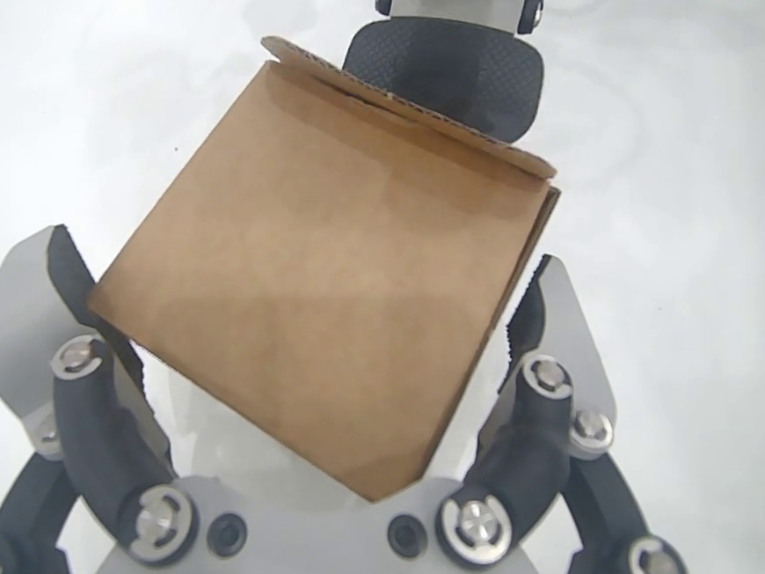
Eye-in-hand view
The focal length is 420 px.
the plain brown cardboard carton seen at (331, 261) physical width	8 centimetres
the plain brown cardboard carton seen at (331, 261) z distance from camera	9 centimetres
